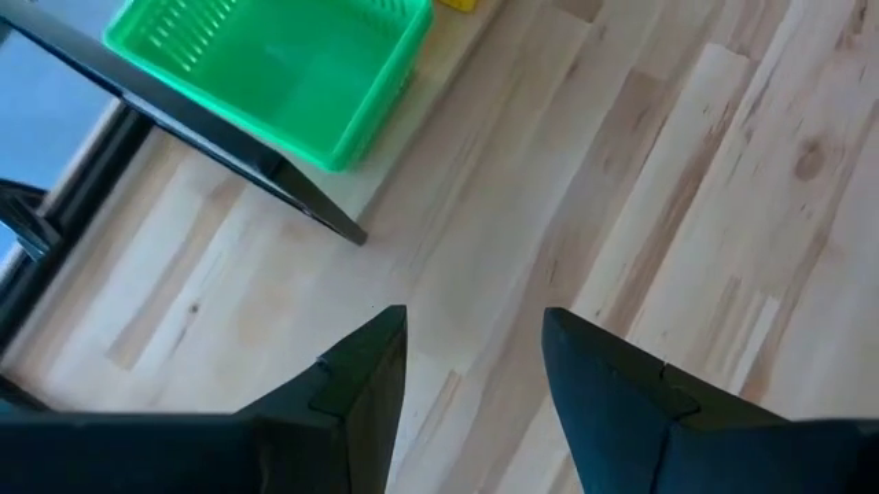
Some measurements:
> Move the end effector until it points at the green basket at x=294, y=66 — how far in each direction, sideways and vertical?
Left 11.5cm, up 7.1cm.
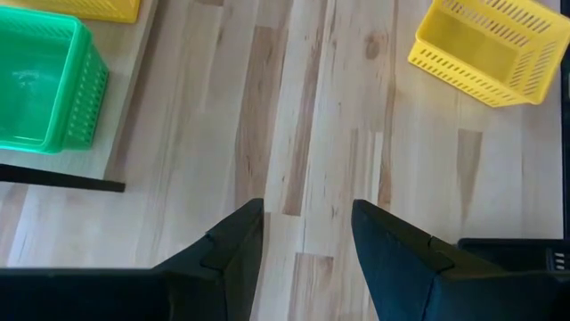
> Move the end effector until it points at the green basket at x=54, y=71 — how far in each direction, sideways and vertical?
Left 25.2cm, up 4.3cm.
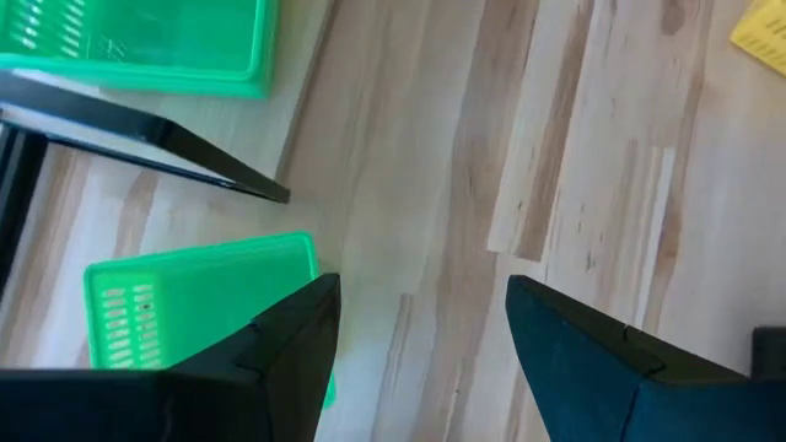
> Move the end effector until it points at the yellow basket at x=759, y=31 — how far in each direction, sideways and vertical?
Right 26.0cm, up 9.0cm.
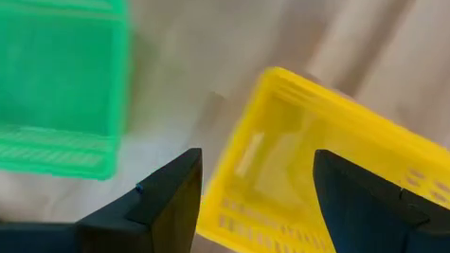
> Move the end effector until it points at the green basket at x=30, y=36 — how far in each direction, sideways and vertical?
Left 16.6cm, up 3.0cm.
